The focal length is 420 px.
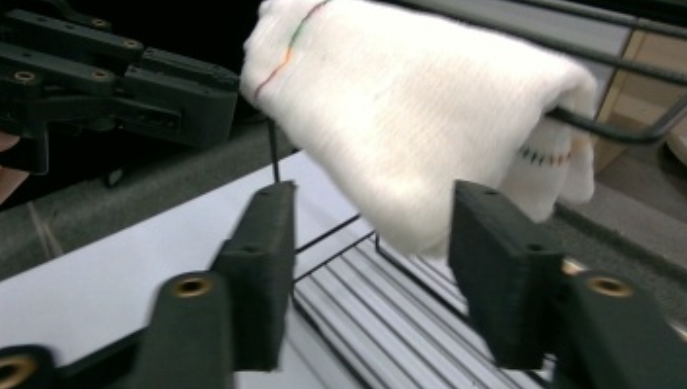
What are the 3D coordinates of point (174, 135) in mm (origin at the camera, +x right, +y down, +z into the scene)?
(-69, -24, 170)

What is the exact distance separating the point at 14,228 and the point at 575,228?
1799mm

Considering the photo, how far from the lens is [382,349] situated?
13.92 inches

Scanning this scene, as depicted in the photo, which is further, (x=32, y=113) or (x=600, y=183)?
(x=600, y=183)

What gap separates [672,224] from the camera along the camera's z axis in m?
1.343

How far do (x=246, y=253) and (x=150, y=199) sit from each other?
1.558 meters

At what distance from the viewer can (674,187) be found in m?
1.478

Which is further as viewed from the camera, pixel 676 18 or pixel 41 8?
pixel 676 18

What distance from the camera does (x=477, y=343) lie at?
0.358m

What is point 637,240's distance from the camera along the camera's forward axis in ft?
4.250

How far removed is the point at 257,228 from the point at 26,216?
168.3 cm

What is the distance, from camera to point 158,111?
6.40 inches

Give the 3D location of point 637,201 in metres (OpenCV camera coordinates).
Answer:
(0.986, 0.022, 1.424)

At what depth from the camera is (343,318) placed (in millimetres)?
377

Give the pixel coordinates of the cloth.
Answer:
[413, 107]

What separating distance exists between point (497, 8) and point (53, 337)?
56.05 inches

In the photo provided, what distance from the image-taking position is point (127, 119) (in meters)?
0.160

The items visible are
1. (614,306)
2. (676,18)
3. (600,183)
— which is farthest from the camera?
(600,183)
